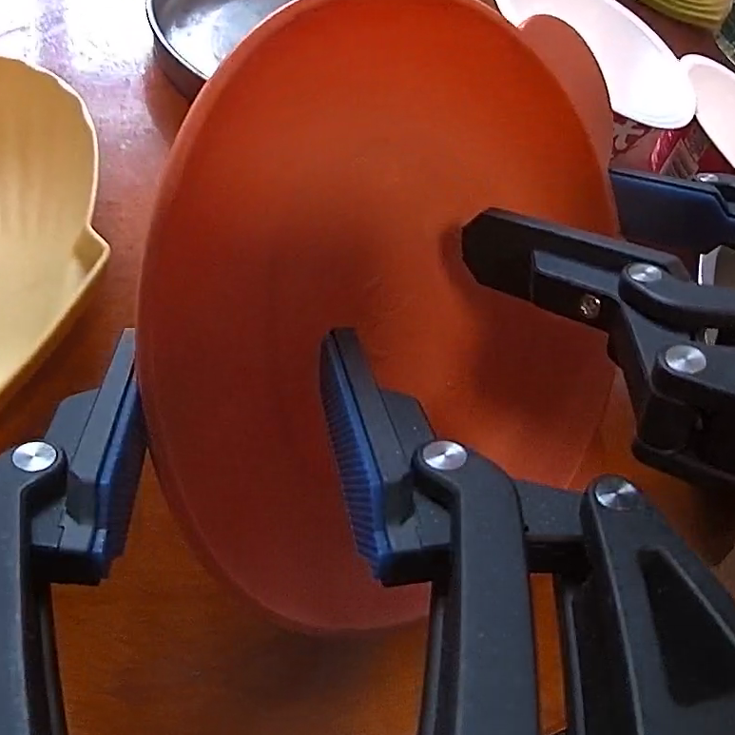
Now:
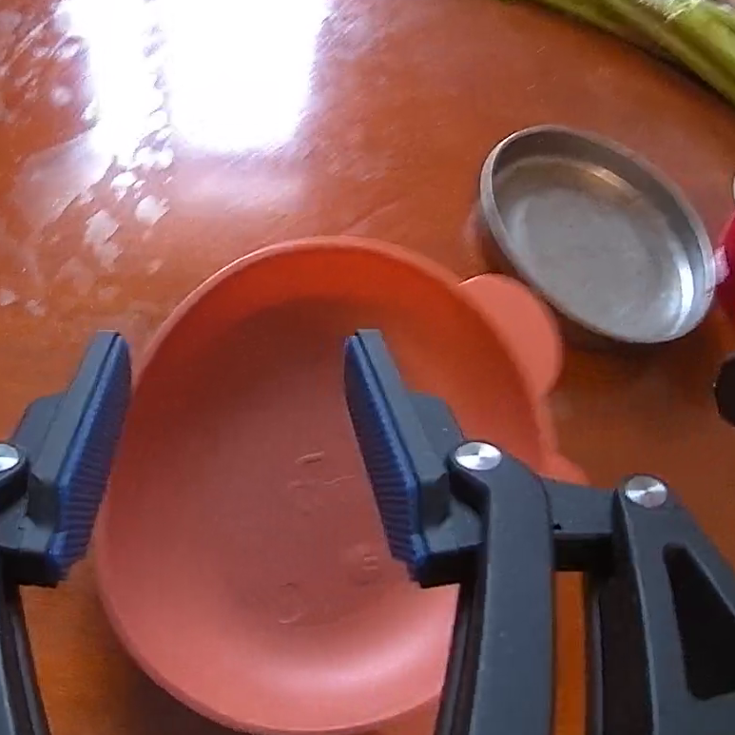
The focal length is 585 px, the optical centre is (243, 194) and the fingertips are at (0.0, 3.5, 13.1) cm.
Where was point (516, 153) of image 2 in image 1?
out of view
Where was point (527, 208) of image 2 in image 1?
[222, 11]
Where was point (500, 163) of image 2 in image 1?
out of view
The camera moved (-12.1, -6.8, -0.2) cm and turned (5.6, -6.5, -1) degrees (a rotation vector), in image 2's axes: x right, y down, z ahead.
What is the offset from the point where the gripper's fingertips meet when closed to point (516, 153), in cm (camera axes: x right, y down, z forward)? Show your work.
In image 1: out of view, so can't triangulate
Depth ≈ 28.6 cm
Right of the camera ≈ 14.5 cm
Down from the camera ≈ -2.2 cm
Offset = (right, down, depth) - fingertips = (14.5, -2.2, 28.6) - (0.0, 3.5, 13.1) = (14.5, -5.7, 15.5) cm
Between the fingers? no
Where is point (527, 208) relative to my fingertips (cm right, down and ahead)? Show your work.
In image 1: (222, 11)
Lens distortion: too large to triangulate
Depth ≈ 27.4 cm
Right of the camera ≈ 14.5 cm
Down from the camera ≈ 0.8 cm
Offset = (right, down, depth) - fingertips = (14.5, 0.8, 27.4) - (0.0, 3.5, 13.1) = (14.5, -2.7, 14.3) cm
Between the fingers? no
